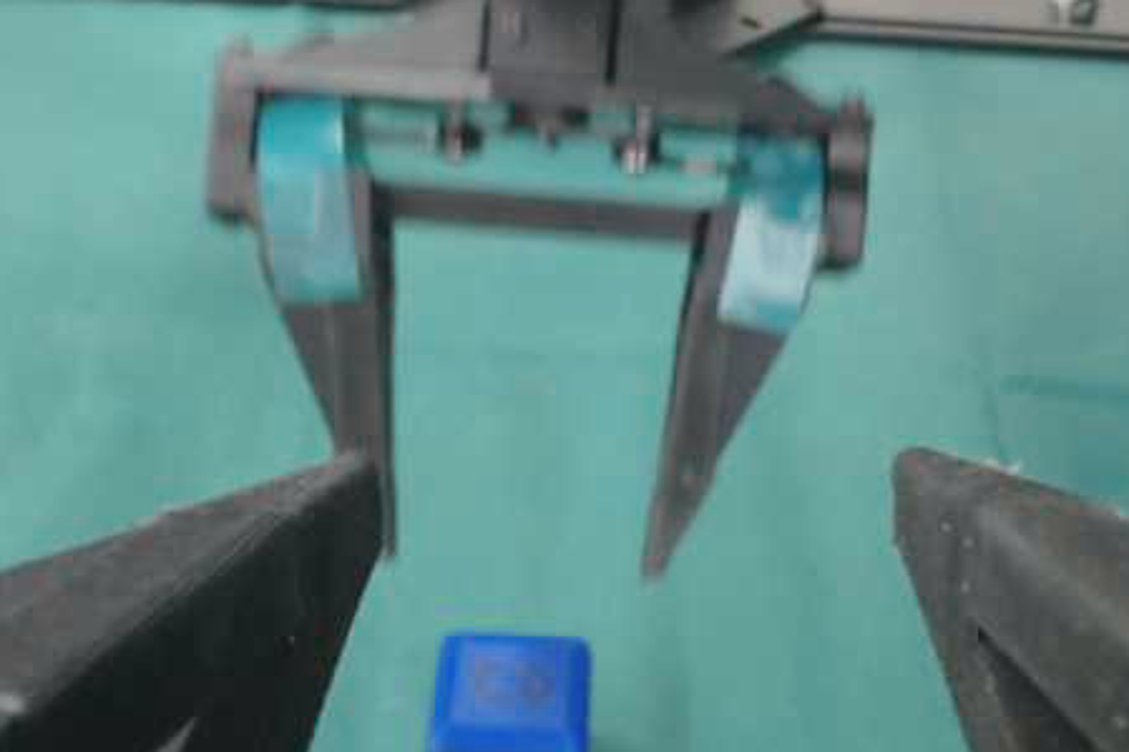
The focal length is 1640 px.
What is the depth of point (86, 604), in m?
0.11
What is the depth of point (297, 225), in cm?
29.6
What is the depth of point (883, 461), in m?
0.55
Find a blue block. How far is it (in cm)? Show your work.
Position in the image: (511, 695)
Opposite edges: (431, 733), (587, 739)
Span in the image = sqrt((587 - 431)^2 + (739 - 733)^2) = 156 px
Physical span: about 3.8 cm
Depth = focal length * physical span / span in the image = 1640 * 3.8 / 156 = 39.9 cm
